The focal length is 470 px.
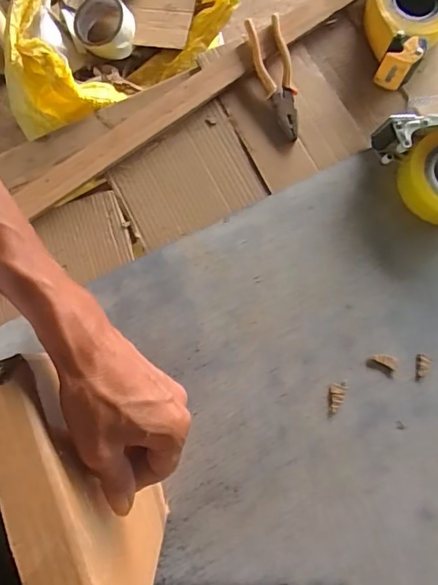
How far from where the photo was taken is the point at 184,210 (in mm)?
667

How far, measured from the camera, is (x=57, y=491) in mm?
289

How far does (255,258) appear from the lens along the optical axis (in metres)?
0.649

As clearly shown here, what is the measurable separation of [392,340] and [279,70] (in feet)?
1.365

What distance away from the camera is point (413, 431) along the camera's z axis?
626mm

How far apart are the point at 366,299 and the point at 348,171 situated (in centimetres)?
18.1

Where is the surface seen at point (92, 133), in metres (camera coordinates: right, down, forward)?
(-0.186, -0.235, 0.676)

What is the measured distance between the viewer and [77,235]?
0.660 m

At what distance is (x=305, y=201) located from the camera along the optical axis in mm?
660

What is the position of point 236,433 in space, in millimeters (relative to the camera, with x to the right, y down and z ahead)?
(21, 177, 616)

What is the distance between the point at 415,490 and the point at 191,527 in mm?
280

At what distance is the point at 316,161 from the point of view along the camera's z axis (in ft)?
2.202

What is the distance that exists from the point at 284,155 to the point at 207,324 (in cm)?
26.4

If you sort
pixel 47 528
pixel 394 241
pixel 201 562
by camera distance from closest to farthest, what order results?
pixel 47 528, pixel 201 562, pixel 394 241

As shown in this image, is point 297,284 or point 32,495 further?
point 297,284

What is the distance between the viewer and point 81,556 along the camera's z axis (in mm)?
282

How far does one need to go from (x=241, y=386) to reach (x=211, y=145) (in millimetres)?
342

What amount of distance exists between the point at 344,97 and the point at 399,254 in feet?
0.842

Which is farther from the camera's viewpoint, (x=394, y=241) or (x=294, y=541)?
(x=394, y=241)

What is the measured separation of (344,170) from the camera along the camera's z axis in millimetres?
669

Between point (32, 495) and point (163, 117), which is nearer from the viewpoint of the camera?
point (32, 495)

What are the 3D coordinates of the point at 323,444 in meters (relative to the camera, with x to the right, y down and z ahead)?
(0.131, 0.190, 0.620)

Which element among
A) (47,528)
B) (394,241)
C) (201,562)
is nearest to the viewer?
(47,528)
